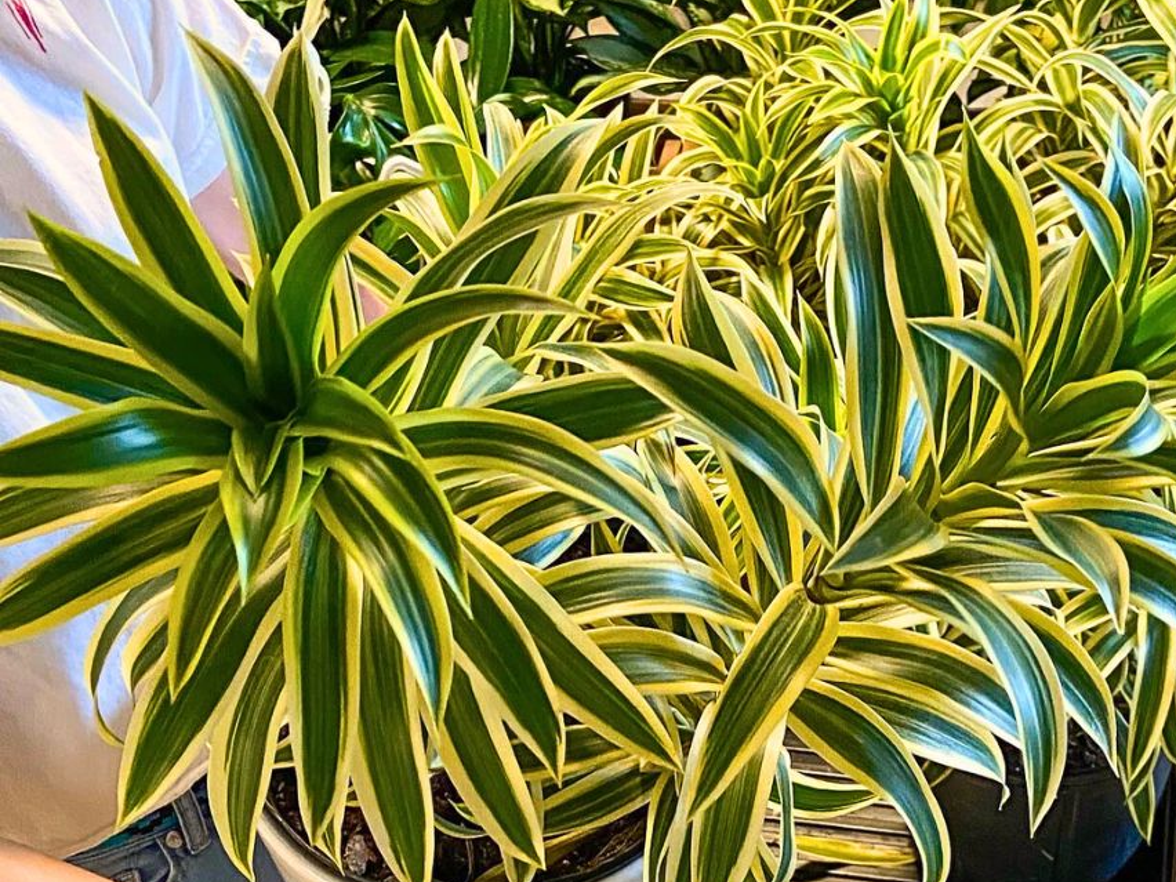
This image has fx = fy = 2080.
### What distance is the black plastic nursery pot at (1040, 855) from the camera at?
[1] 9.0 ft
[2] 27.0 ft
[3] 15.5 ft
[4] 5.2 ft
[4]

